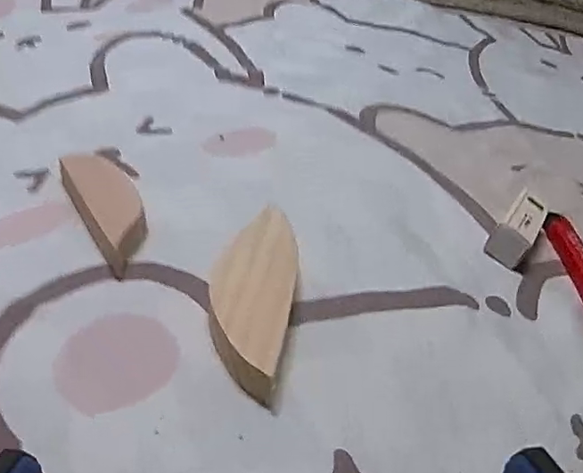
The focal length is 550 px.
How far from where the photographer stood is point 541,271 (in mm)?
259

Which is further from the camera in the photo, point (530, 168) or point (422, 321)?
point (530, 168)

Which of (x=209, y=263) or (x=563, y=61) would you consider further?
(x=563, y=61)

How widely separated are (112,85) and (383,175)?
20.0cm

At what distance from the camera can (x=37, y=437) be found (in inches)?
5.91

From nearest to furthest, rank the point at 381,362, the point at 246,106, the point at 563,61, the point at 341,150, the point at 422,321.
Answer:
1. the point at 381,362
2. the point at 422,321
3. the point at 341,150
4. the point at 246,106
5. the point at 563,61

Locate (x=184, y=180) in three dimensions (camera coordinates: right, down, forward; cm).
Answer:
(-5.4, -2.9, 27.7)

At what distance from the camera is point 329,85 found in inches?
15.88

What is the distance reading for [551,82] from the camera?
1.731ft

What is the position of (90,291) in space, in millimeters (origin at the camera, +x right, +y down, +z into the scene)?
(-79, 21, 206)

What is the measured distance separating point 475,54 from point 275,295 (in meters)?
0.46

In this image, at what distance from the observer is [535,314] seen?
0.751 feet

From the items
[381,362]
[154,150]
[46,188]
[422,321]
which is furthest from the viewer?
[154,150]

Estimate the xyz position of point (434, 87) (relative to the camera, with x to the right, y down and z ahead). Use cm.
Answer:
(12.2, -12.8, 44.6)

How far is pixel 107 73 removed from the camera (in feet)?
1.24

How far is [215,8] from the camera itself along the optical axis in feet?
1.71

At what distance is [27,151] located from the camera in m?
0.29

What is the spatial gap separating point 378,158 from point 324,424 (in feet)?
0.63

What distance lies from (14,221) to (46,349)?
0.09 meters

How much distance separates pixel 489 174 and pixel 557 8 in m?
0.65

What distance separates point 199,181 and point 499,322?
0.528 feet

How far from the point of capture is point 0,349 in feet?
0.58
